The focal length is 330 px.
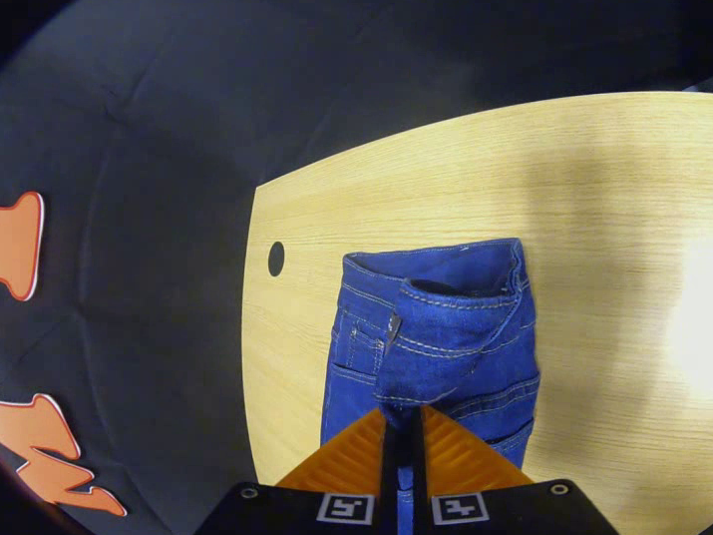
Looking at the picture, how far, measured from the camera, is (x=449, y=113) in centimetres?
69.1

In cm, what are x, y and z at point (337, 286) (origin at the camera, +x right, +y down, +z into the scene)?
(-2.3, 2.6, 37.8)

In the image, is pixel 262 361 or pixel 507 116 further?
pixel 262 361

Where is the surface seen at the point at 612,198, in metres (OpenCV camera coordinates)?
(0.165, -0.054, 0.155)

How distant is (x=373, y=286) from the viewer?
0.309 metres

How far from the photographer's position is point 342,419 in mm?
331

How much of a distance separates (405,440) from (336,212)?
0.338 metres

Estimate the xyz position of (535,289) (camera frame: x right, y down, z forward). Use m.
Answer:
(0.124, 0.017, 0.197)

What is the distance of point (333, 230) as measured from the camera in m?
0.402

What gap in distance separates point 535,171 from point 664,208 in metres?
0.104

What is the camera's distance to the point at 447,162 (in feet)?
0.899

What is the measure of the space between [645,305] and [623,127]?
0.141 metres

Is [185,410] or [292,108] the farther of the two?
[292,108]

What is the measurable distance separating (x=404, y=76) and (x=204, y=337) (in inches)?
28.70

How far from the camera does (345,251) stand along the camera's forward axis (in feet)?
1.234

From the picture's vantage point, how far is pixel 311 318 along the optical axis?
1.356ft

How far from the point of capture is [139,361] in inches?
17.24

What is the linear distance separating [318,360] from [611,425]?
334mm

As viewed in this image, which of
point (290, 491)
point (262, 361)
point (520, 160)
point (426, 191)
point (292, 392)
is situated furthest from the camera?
point (262, 361)

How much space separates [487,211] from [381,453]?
21.2 cm

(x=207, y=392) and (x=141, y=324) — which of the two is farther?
(x=207, y=392)

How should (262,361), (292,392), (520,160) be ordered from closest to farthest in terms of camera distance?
(520,160), (292,392), (262,361)

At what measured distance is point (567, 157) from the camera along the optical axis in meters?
0.181
